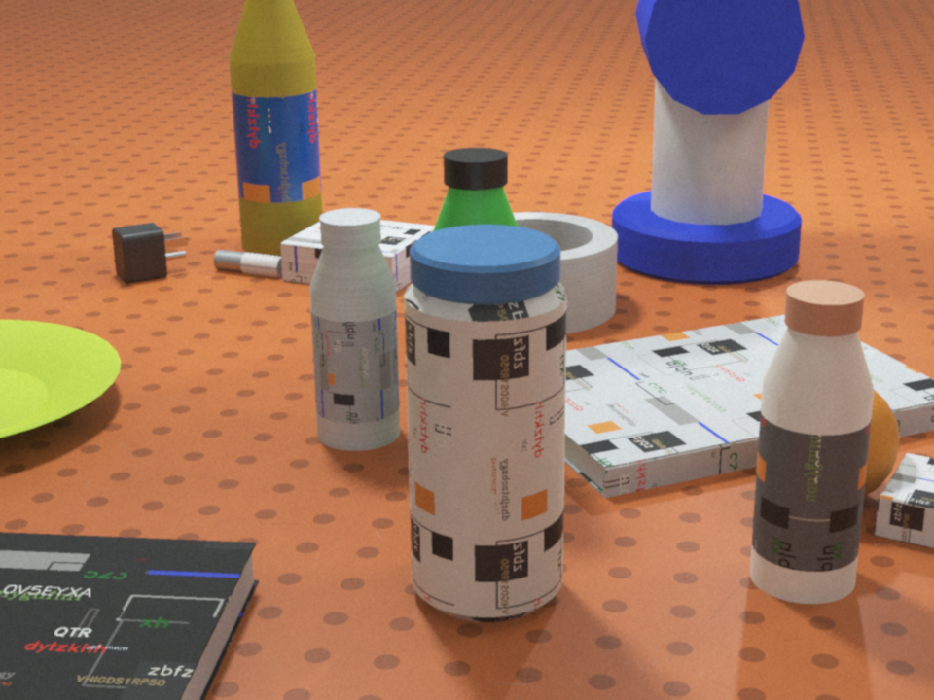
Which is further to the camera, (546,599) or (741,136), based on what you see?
(741,136)

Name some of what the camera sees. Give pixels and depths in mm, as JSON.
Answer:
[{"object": "battery", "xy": [248, 262], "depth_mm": 1014}]

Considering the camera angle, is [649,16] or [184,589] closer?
[184,589]

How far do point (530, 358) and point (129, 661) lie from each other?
0.184m

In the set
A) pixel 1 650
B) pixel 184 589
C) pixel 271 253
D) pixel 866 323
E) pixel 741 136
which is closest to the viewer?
pixel 1 650

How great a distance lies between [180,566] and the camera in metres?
0.603

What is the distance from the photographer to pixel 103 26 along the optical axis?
2074 millimetres

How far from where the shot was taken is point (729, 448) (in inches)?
28.29

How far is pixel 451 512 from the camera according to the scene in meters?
0.576

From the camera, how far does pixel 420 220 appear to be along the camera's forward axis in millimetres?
1144

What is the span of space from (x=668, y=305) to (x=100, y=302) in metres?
0.371

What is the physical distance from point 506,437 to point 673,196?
48.0 centimetres

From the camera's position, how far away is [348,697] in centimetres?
54.9

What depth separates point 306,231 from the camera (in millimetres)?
1020

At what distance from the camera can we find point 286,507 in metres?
0.694

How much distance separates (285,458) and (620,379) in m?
0.185

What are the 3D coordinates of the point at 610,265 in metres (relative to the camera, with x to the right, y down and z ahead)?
(0.089, -0.052, 0.917)

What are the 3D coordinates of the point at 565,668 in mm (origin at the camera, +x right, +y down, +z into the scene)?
(38, 122, 565)
